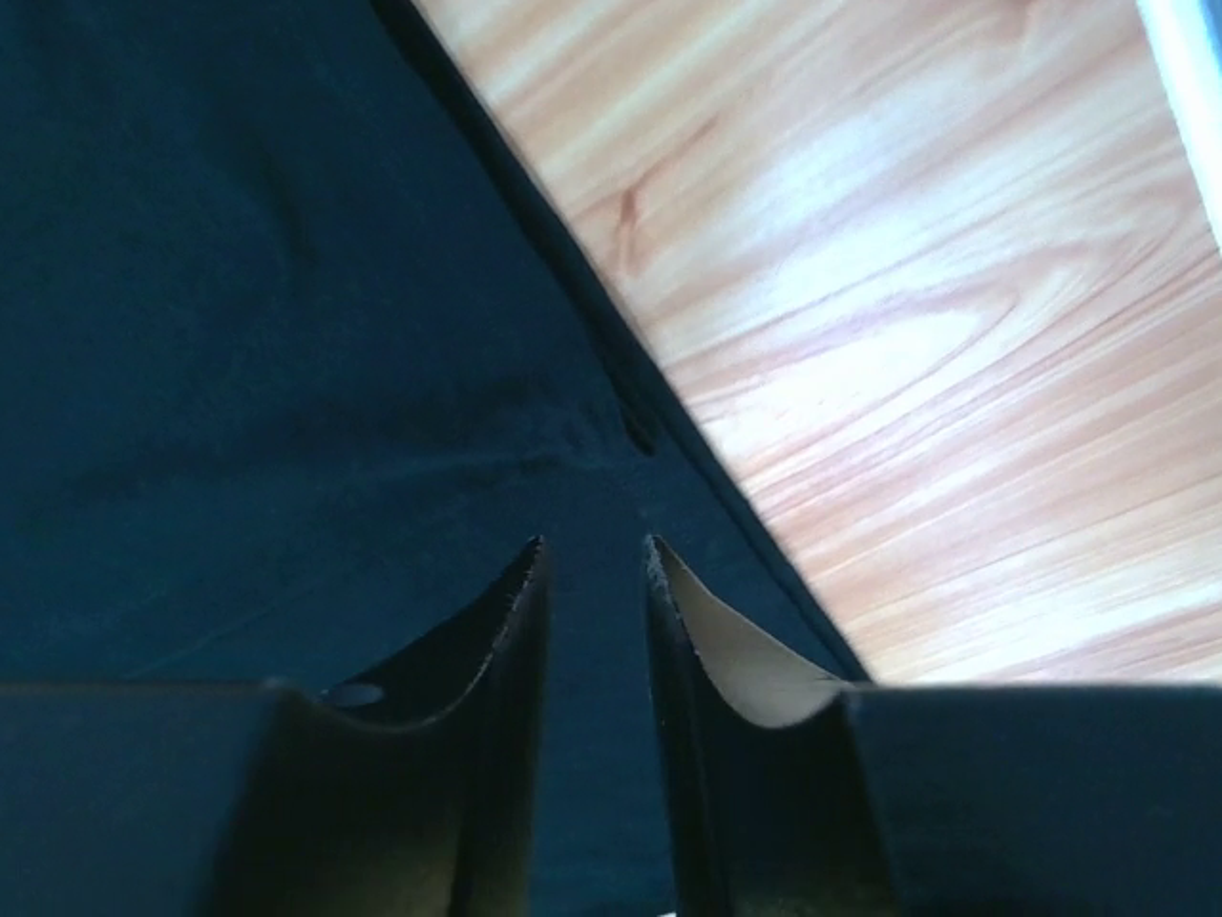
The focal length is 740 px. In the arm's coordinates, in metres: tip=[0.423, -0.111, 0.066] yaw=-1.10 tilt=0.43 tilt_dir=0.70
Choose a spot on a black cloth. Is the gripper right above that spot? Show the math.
Black cloth: pixel (319, 363)
Spot straight below the gripper: (617, 457)
Offset right in the image ~ -0.075 m
Offset up in the image ~ 0.025 m
Image right, in the arm's axes = (cos(yaw), sin(yaw)) = (cos(-1.10), sin(-1.10)) = (0.454, -0.891)
Image up, in the arm's axes = (-sin(yaw), cos(yaw)) = (0.891, 0.454)
Move = offset right * image right + offset up * image up = -0.075 * (0.454, -0.891) + 0.025 * (0.891, 0.454) = (-0.012, 0.078) m
Target = tip + move = (0.423, -0.111) + (-0.012, 0.078) = (0.411, -0.033) m
Distance to move = sqrt((-0.012)**2 + 0.078**2) = 0.079 m
Lined up (within 0.02 m)? 0.079 >= 0.02, so no
